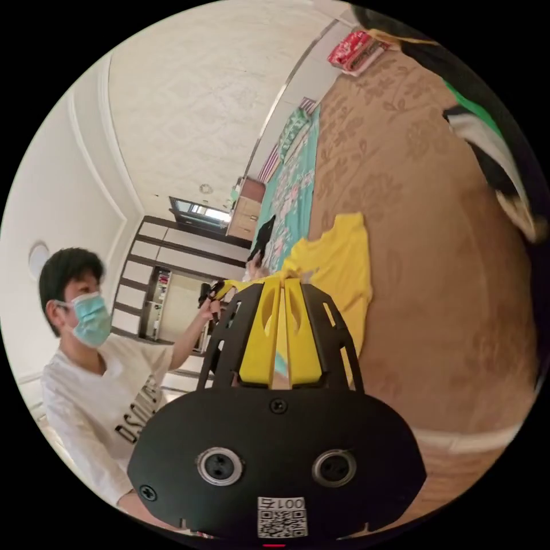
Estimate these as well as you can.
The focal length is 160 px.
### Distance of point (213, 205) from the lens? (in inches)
roughly 124.4 inches

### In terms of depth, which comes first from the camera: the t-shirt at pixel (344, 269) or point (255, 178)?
the t-shirt at pixel (344, 269)

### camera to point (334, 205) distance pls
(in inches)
roughly 24.4 inches

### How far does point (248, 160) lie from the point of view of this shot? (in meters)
roughly 2.004 meters

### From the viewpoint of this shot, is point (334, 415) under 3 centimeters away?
no

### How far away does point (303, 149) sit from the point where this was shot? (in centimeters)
roughly 112.3 centimeters

